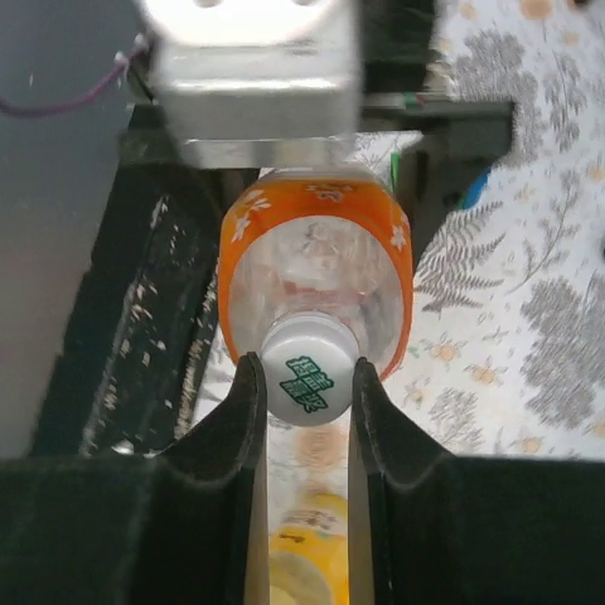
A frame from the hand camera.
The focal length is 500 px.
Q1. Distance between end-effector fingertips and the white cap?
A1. Approx. 1.6 centimeters.

